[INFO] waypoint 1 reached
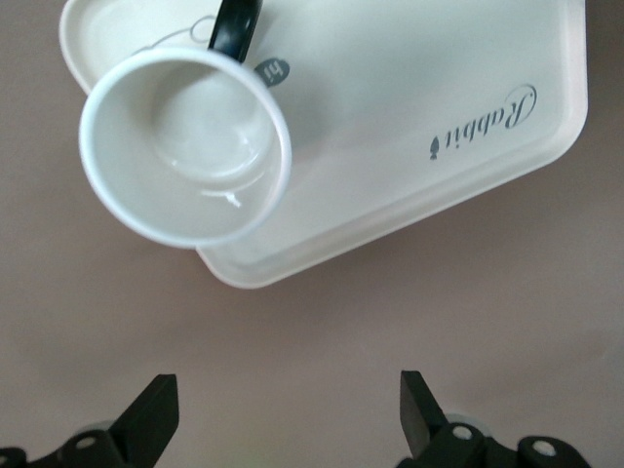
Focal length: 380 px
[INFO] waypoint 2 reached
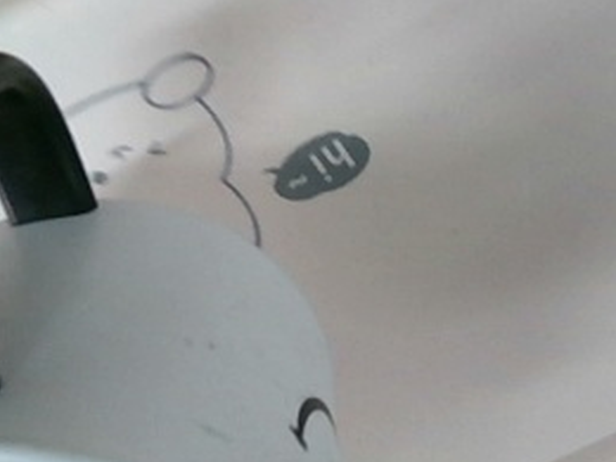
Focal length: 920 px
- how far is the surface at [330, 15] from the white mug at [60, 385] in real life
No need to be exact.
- 150 mm
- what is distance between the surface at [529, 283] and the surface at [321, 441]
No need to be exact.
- 143 mm
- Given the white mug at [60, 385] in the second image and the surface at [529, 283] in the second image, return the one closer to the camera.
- the white mug at [60, 385] in the second image
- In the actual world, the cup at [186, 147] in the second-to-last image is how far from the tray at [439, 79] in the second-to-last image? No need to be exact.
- 180 mm
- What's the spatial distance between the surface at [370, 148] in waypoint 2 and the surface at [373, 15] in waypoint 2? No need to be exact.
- 37 mm
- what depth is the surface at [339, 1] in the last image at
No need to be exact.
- 239 mm
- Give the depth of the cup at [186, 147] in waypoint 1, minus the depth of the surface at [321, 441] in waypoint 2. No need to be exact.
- 113 mm
